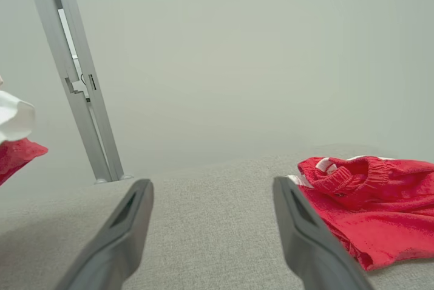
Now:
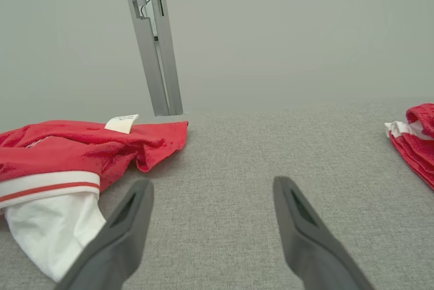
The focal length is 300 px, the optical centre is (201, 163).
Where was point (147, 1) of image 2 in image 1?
[79, 76]
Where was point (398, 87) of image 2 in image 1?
[311, 134]
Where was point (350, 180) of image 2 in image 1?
[251, 232]
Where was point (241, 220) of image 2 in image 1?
[156, 283]
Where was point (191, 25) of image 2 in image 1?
[123, 95]
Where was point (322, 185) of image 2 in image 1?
[227, 240]
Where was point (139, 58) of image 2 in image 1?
[76, 127]
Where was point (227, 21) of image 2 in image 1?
[156, 90]
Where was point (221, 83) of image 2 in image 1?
[157, 144]
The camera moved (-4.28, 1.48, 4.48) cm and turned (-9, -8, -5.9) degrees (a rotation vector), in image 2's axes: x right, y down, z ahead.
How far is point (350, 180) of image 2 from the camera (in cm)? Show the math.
Same point in image 1: (251, 232)
Lens distortion: small
Corrected for the turn = (251, 232) rotated by (9, 8, 5.9) degrees = (288, 192)
Parallax in x = 288 - 350 = -62 px
Pixels from centre = 288 - 201 = 87 px
Depth = (focal length × move right - pixels from centre × move ahead) / parallax = (300 × (-4.28) - 87 × 4.48) / (-62) = (-1284 - 389.76) / (-62) = -1673.76 / (-62) = 27.0 cm
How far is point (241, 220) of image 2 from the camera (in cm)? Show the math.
Same point in image 1: (156, 283)
Lens distortion: small
Corrected for the turn = (156, 283) rotated by (9, 8, 5.9) degrees = (190, 227)
Parallax in x = 190 - 241 = -51 px
Pixels from centre = 190 - 201 = -11 px
Depth = (focal length × move right - pixels from centre × move ahead) / parallax = (300 × (-4.28) - (-11) × 4.48) / (-51) = (-1284 - (-49.28)) / (-51) = -1234.72 / (-51) = 24.2 cm
